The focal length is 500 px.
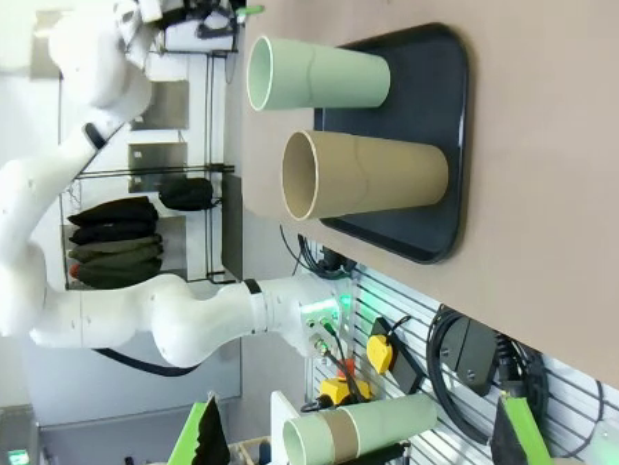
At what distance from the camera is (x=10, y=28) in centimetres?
358.8

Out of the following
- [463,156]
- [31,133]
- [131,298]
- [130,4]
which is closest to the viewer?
[463,156]

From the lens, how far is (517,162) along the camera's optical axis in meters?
0.418

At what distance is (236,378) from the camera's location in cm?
442.3

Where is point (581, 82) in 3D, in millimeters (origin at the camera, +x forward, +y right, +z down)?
(346, 216, -126)

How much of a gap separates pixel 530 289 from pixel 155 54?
4.256m

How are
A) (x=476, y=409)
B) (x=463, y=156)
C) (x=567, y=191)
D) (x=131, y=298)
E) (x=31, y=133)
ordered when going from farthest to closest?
1. (x=31, y=133)
2. (x=131, y=298)
3. (x=476, y=409)
4. (x=463, y=156)
5. (x=567, y=191)

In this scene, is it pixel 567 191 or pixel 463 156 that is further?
pixel 463 156

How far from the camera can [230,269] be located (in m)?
4.427

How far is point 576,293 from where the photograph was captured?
364 millimetres

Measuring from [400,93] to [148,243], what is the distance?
368.4 cm

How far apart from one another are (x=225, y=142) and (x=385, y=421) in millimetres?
3933

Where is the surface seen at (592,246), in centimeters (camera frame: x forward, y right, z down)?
(34.9, 22.4, 0.8)

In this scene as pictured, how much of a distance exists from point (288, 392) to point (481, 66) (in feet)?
10.575

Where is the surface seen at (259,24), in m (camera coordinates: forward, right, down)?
(1.002, -0.111, -0.449)

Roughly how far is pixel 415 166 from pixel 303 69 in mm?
165

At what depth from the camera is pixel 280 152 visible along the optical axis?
3.051 feet

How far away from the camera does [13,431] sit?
387.2 cm

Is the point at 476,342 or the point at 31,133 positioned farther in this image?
the point at 31,133

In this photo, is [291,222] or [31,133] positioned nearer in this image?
[291,222]

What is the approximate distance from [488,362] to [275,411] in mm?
796

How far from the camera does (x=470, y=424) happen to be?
27.43 inches

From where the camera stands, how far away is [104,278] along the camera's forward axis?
151.89 inches
